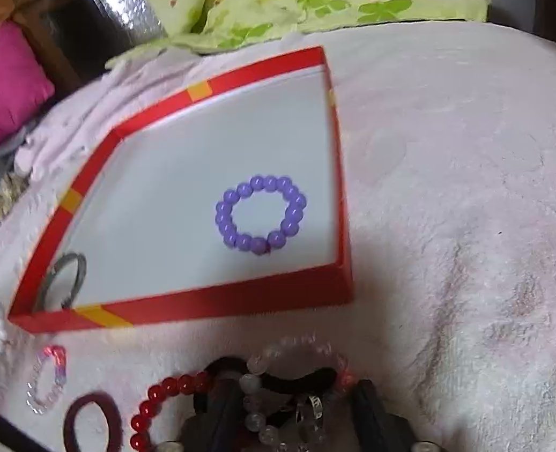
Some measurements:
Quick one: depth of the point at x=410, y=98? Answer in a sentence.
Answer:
The z-distance from the camera to the point at x=410, y=98 is 24.3cm.
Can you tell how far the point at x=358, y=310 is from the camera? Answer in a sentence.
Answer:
The point at x=358, y=310 is at a depth of 13.6cm.
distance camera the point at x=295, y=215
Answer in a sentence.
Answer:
The point at x=295, y=215 sits 17.6cm from the camera.
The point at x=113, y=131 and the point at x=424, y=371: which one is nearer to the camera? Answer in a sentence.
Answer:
From the camera's viewpoint, the closer of the point at x=113, y=131 and the point at x=424, y=371 is the point at x=424, y=371.
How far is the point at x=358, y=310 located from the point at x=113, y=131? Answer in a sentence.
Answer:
A string stretched from the point at x=358, y=310 to the point at x=113, y=131 would measure 36.8cm.
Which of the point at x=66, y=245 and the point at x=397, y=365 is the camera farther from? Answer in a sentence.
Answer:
Comparing how far the point at x=66, y=245 and the point at x=397, y=365 are from the camera, the farther is the point at x=66, y=245.
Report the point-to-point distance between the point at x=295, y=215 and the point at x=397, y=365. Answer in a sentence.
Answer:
The direct distance between the point at x=295, y=215 and the point at x=397, y=365 works out to 9.3cm.
